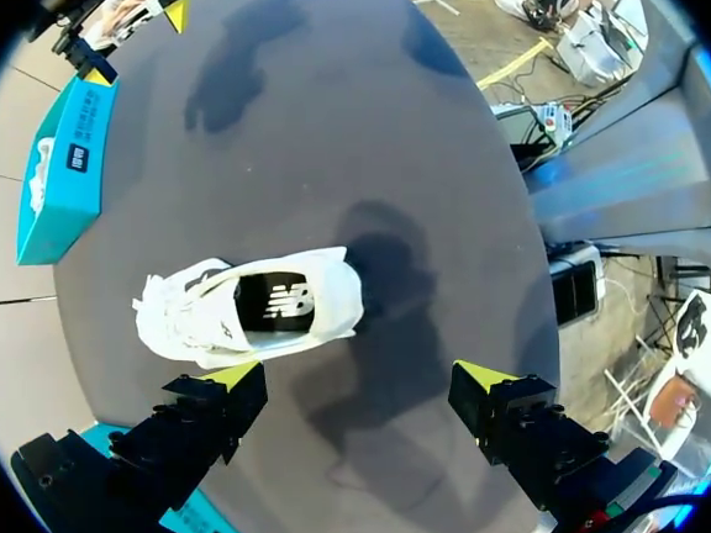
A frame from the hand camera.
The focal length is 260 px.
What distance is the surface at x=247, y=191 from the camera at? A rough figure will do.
I'd estimate 0.28 m.
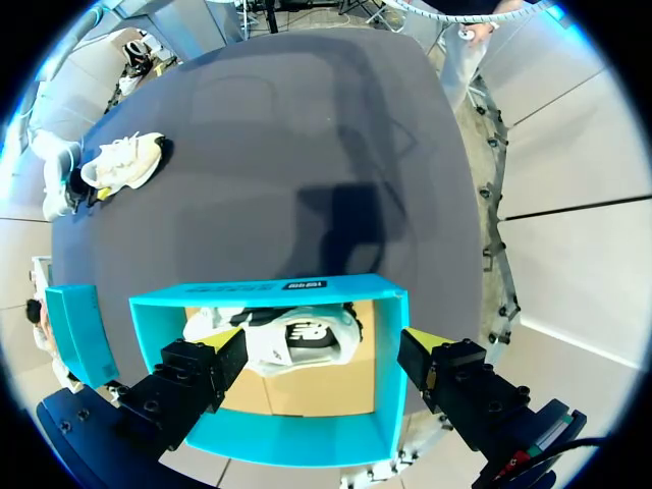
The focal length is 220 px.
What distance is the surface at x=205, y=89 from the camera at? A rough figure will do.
I'd estimate 0.35 m.
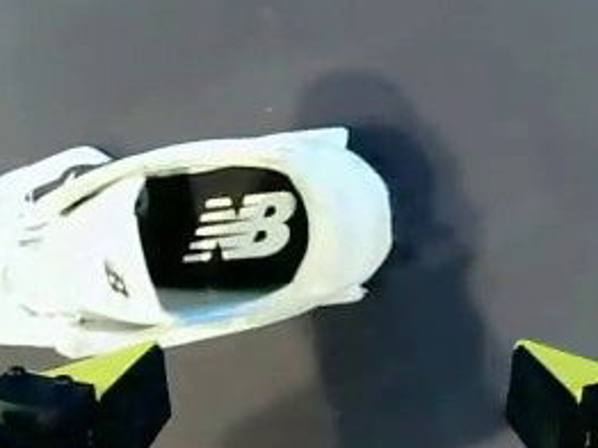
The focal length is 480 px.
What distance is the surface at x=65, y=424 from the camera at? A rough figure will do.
I'd estimate 0.07 m.
